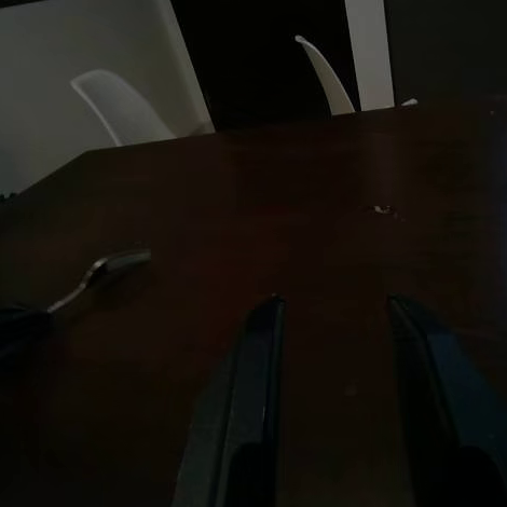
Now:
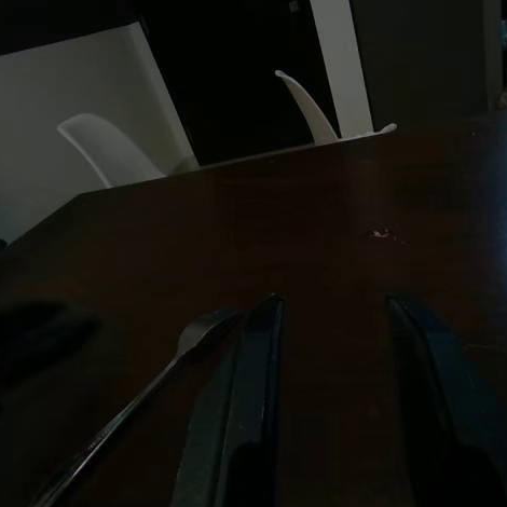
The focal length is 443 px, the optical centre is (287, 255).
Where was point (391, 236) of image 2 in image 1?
[392, 213]
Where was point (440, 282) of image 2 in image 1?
[438, 262]
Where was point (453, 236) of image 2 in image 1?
[457, 217]
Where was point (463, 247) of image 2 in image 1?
[466, 229]
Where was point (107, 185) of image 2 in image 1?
[117, 143]
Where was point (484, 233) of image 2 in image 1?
[490, 216]
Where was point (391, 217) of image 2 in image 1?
[395, 193]
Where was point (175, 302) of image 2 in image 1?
[168, 265]
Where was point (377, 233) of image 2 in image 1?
[378, 208]
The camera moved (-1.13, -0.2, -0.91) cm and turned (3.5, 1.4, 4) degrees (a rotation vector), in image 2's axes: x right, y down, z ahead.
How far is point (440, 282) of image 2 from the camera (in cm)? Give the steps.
Match in image 1: (438, 262)
Lens distortion: small
Without the rotation = (438, 262) rotated by (-3.5, -1.4, -4) degrees = (427, 279)
Shift in x = 427 - 440 = -13 px
Pixels from centre = 427 - 287 = 140 px
Depth = (focal length · move right - pixels from centre · move ahead) / shift = (443 · (-1.13) - 140 · (-0.91)) / (-13) = (-500.59 - (-127.4)) / (-13) = -373.19 / (-13) = 28.7 cm
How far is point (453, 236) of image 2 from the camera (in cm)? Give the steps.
Match in image 1: (457, 217)
Lens distortion: small
Without the rotation = (457, 217) rotated by (-3.5, -1.4, -4) degrees = (442, 233)
Shift in x = 442 - 453 = -11 px
Pixels from centre = 442 - 287 = 155 px
Depth = (focal length · move right - pixels from centre · move ahead) / shift = (443 · (-1.13) - 155 · (-0.91)) / (-11) = (-500.59 - (-141.05)) / (-11) = -359.54 / (-11) = 32.7 cm
